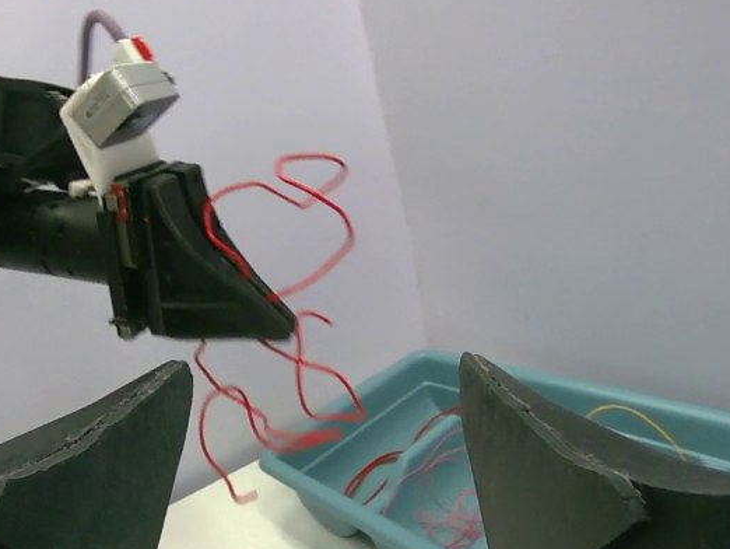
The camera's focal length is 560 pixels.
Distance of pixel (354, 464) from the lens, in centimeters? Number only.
66.9
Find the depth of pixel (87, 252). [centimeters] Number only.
32.0
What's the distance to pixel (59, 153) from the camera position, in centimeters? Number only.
33.1
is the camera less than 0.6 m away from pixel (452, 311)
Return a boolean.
false
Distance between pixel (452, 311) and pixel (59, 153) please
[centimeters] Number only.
63.0
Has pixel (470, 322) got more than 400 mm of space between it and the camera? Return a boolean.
true
